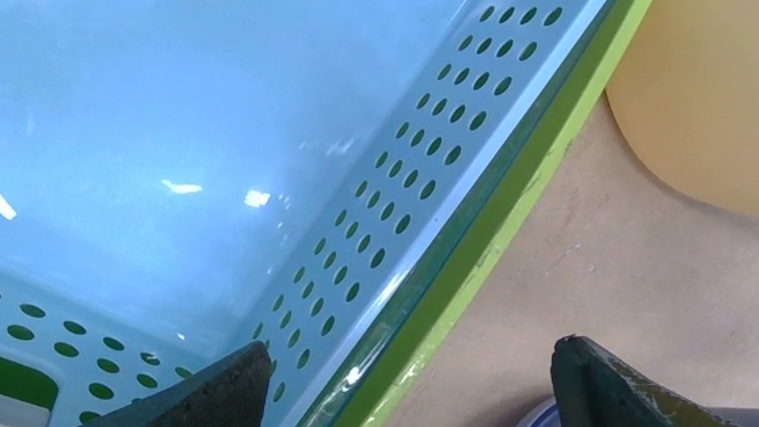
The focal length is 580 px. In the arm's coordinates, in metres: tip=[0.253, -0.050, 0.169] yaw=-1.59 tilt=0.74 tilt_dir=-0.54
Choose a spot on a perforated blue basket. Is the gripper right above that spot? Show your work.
Perforated blue basket: at (197, 109)
Where the gripper would land: (357, 290)
Offset right in the image ≈ -0.045 m
Offset up in the image ≈ 0.061 m
Image right, in the arm's axes = (cos(yaw), sin(yaw)) = (cos(-1.59), sin(-1.59)) = (-0.019, -1.000)
Image up, in the arm's axes = (-sin(yaw), cos(yaw)) = (1.000, -0.019)
Move = offset right × image right + offset up × image up = -0.045 × (-0.019, -1.000) + 0.061 × (1.000, -0.019) = (0.062, 0.044) m
Goal = tip + move = (0.253, -0.050) + (0.062, 0.044) = (0.315, -0.006) m
Length of the move = √(0.062² + 0.044²) = 0.076 m
Lined up (within 0.02 m)? 0.076 ≥ 0.02, so no
